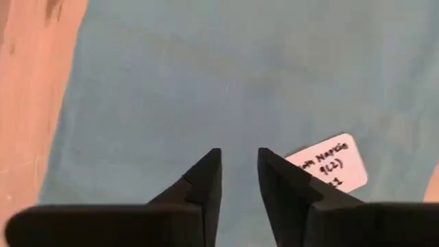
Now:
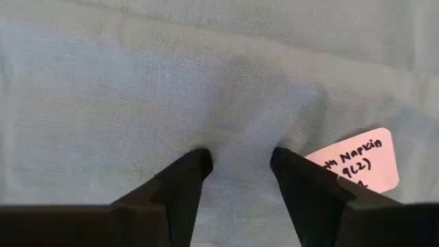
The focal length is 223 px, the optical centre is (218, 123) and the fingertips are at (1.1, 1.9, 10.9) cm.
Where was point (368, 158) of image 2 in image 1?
[339, 159]
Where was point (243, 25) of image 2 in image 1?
[260, 55]
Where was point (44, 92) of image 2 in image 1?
[105, 93]
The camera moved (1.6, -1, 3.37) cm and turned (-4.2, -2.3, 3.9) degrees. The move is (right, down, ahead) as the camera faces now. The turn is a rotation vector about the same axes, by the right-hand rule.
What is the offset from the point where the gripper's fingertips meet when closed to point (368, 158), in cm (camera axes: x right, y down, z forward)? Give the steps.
Same point in image 1: (339, 159)
Lens distortion: small
With the camera's turn undone = (339, 159) rotated by (4.2, 2.3, -3.9) degrees = (352, 134)
Parallax in y = 134 - 158 = -24 px
Pixels from centre = 134 - 123 = 11 px
Depth = (focal length · move down - pixels from centre · move ahead) / parallax = (223 · (-1) - 11 · 3.37) / (-24) = (-223 - 37.07) / (-24) = -260.07 / (-24) = 10.8 cm
Right of the camera = (x - centre x) · depth / focal length = (368 - 218) · 10.8 / 223 = 7.3 cm
Down from the camera = (y - centre y) · depth / focal length = (158 - 123) · 10.8 / 223 = 1.7 cm
From the fingertips = (right, down, depth) - fingertips = (7.3, 1.7, 10.8) - (1.1, 1.9, 10.9) = (6.2, -0.2, -0.1) cm
If I closed now, would that point be between the fingertips? no
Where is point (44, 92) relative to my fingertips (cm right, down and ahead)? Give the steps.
Same point in image 1: (105, 93)
Lens distortion: small
With the camera's turn undone = (105, 93) rotated by (4.2, 2.3, -3.9) degrees = (113, 84)
Parallax in x = 113 - 44 = 69 px
Pixels from centre = 113 - 218 = -105 px
Depth = (focal length · move right - pixels from centre · move ahead) / parallax = (223 · 1.6 - (-105) · 3.37) / 69 = (356.8 - (-353.85)) / 69 = 710.65 / 69 = 10.3 cm
Right of the camera = (x - centre x) · depth / focal length = (44 - 218) · 10.3 / 223 = -8.0 cm
Down from the camera = (y - centre y) · depth / focal length = (92 - 123) · 10.3 / 223 = -1.4 cm
From the fingertips = (right, down, depth) - fingertips = (-8.0, -1.4, 10.3) - (1.1, 1.9, 10.9) = (-9.1, -3.3, -0.6) cm
If I closed now, would that point be between the fingertips? no
